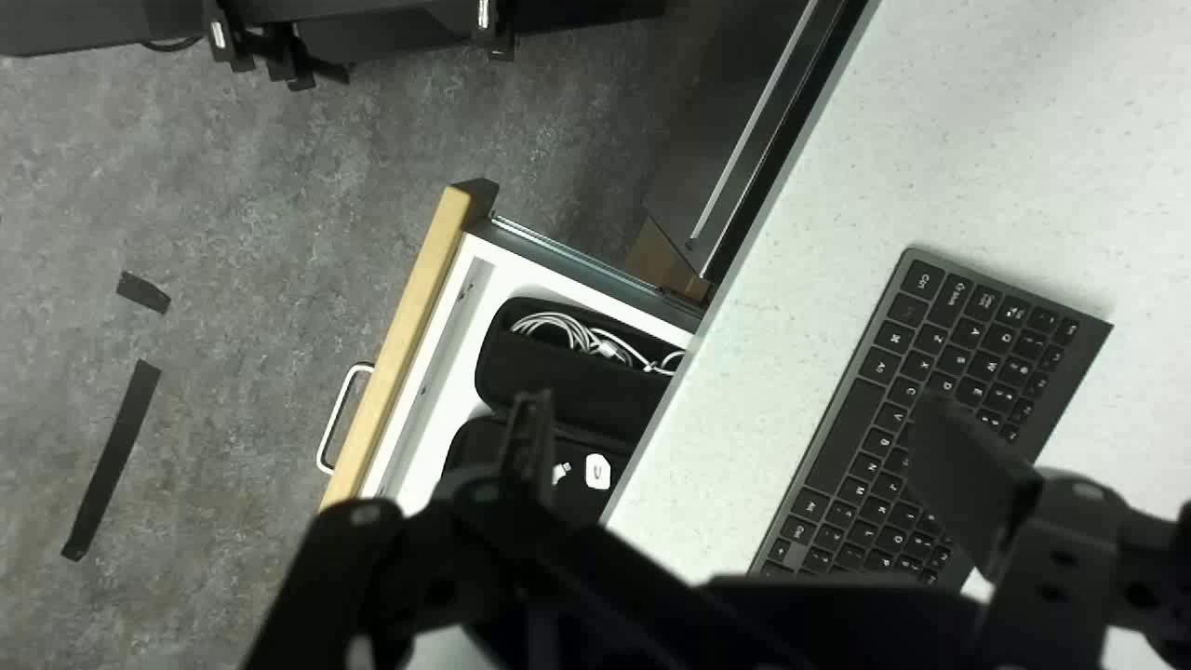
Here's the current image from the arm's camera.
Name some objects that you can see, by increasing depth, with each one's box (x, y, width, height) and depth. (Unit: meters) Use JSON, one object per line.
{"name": "black keyboard", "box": [751, 248, 361, 341], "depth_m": 0.443}
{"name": "open drawer", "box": [322, 181, 379, 334], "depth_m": 0.504}
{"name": "white cable", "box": [510, 312, 175, 64], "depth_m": 0.585}
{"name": "black case", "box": [444, 298, 232, 224], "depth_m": 0.592}
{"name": "black tape strip", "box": [116, 272, 55, 43], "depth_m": 1.317}
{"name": "black tape strip", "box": [61, 360, 100, 201], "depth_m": 1.384}

